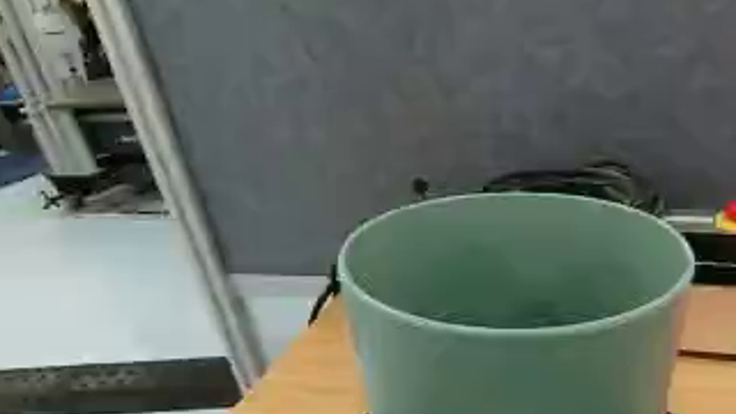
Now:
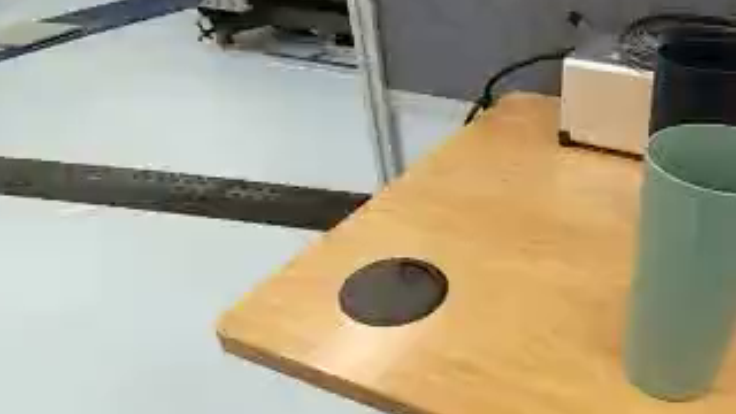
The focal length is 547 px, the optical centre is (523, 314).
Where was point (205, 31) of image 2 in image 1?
[51, 198]
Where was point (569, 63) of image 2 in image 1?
hidden
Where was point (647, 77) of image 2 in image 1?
hidden
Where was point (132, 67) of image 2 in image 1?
out of view
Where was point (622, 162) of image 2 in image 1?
hidden
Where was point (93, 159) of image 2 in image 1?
out of view
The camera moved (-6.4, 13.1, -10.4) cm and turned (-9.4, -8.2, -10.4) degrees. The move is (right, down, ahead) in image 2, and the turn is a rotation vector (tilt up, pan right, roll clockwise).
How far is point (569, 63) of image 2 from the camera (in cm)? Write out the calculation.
In image 1: hidden, so can't triangulate
Estimated depth ≈ 63.9 cm
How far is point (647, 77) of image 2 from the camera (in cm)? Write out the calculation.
In image 1: hidden, so can't triangulate
Estimated depth ≈ 61.3 cm
